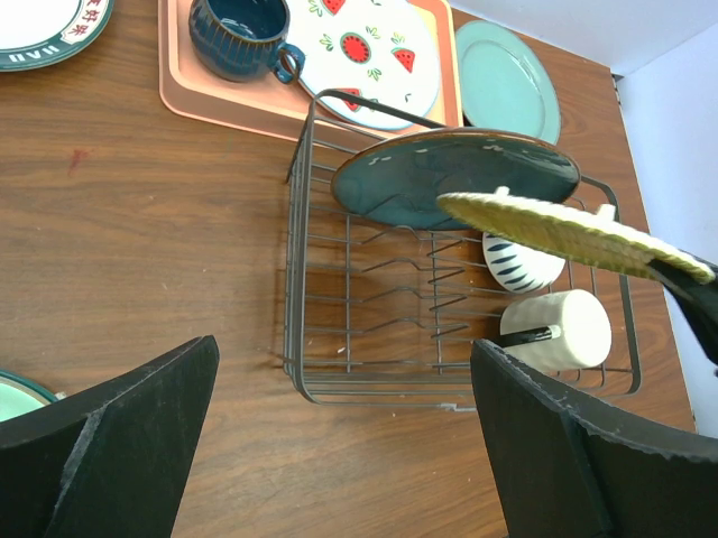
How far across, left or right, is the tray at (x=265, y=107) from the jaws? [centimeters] left by 8.4
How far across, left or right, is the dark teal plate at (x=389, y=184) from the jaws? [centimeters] right by 3.0
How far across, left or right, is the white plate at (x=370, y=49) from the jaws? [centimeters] right by 1.6
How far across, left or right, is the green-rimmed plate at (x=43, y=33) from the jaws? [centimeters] left by 25.0
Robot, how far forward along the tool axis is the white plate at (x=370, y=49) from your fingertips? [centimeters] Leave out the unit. 44.1
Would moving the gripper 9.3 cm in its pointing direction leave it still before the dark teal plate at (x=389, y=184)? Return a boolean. true
